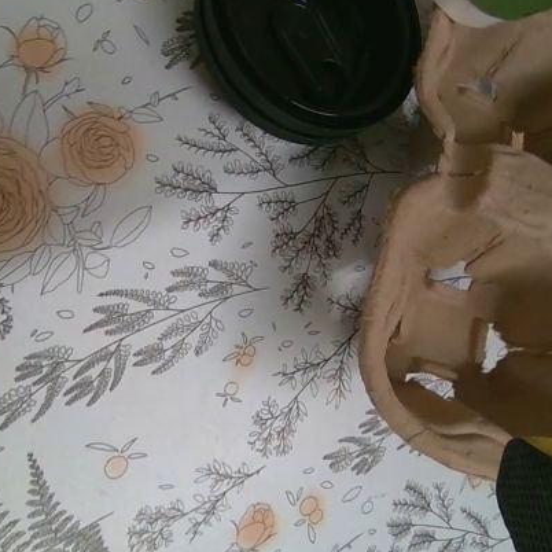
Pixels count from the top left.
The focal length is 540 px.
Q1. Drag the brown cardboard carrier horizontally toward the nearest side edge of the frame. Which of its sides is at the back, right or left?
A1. Left

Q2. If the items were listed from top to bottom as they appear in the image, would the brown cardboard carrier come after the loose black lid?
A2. Yes

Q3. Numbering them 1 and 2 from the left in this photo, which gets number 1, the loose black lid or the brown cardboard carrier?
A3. The loose black lid

